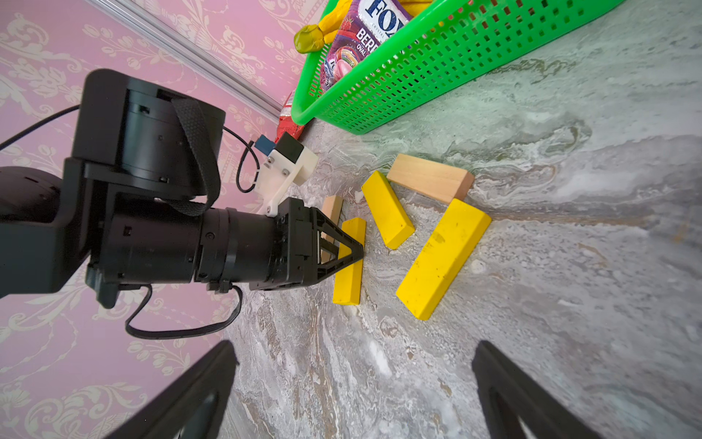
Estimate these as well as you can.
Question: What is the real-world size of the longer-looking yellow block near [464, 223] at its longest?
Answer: approximately 8.9 cm

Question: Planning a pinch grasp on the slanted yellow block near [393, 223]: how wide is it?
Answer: approximately 3.2 cm

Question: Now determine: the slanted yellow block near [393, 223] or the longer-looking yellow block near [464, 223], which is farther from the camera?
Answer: the slanted yellow block

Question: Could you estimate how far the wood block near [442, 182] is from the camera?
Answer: approximately 21.5 cm

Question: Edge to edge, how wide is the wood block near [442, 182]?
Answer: approximately 3.0 cm

